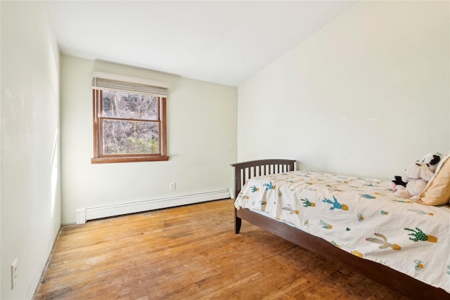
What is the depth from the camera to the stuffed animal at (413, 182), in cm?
114.4
